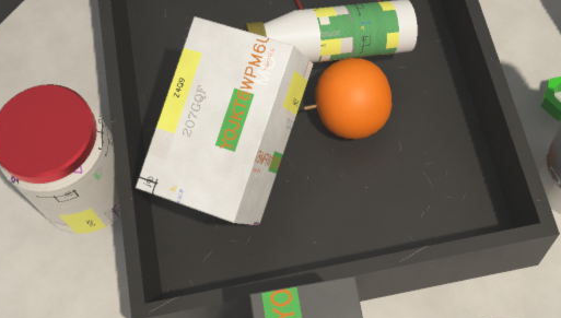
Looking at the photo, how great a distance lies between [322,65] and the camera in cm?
72.4

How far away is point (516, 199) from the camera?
625mm

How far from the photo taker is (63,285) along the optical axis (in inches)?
26.20

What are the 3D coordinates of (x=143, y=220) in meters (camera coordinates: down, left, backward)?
(0.047, 0.104, -0.636)

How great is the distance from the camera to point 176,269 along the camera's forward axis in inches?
25.99

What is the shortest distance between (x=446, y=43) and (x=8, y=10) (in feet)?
1.823

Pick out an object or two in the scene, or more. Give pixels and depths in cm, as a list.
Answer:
- jar [58, 156]: 58.0 cm
- nut [557, 86]: 68.7 cm

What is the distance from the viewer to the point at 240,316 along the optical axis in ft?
2.014

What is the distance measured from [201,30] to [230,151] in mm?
89

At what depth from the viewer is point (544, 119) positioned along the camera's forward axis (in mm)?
689

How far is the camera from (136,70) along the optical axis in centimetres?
73.7

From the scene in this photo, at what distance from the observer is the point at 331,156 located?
2.258 ft

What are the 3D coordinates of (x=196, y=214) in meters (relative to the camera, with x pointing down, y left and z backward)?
(0.045, 0.068, -0.677)
